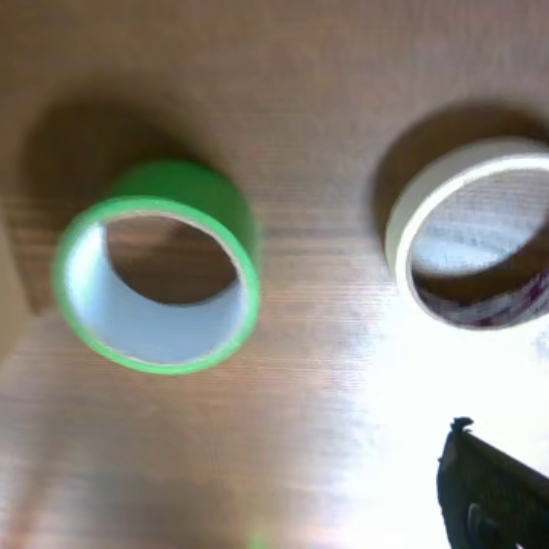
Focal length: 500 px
<question>Would nudging the white roll at pixel [542, 302] a little to the left in the camera's view make the gap between the white roll at pixel [542, 302] and the gripper smaller or larger?</question>
<answer>smaller</answer>
<question>To nest the white roll at pixel [542, 302] onto the green tape roll at pixel [159, 337], which horizontal direction must the white roll at pixel [542, 302] move as the camera sees it: right or left?</question>
<answer>left</answer>
